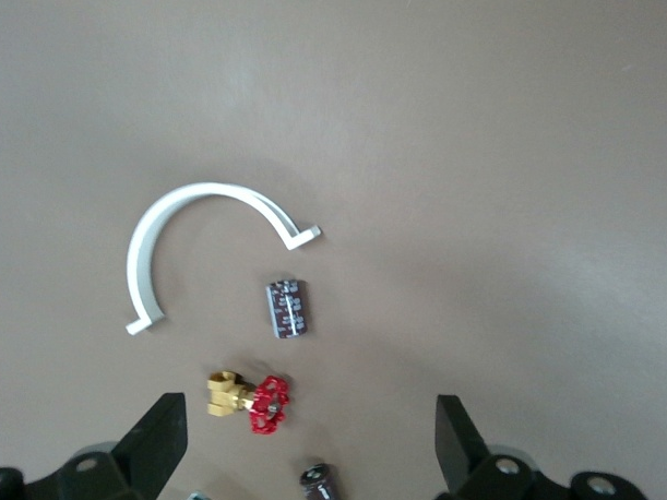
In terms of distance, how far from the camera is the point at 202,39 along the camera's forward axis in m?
0.369

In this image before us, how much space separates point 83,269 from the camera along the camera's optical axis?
415mm

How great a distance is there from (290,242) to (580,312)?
0.824ft

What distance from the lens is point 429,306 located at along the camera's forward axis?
370 mm

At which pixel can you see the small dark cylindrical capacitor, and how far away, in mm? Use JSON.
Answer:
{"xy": [288, 308], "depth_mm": 362}

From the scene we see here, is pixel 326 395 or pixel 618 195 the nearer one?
pixel 618 195

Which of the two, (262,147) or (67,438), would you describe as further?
(67,438)

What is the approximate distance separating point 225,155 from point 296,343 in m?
0.182

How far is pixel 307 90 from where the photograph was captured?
36.1 cm

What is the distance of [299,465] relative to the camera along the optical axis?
40.8 cm

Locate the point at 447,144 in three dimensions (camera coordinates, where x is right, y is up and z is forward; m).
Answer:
(0.094, 0.087, 0.351)

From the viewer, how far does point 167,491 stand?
1.424 ft

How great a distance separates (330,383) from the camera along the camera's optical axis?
393 millimetres

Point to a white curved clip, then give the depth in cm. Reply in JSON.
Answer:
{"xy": [157, 216], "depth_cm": 37.5}

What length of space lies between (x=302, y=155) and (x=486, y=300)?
0.202m

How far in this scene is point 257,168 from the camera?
37.7 cm

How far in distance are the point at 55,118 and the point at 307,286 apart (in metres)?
0.285

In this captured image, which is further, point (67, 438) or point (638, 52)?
point (67, 438)

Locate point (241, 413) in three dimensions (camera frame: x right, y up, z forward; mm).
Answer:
(-89, -159, 410)
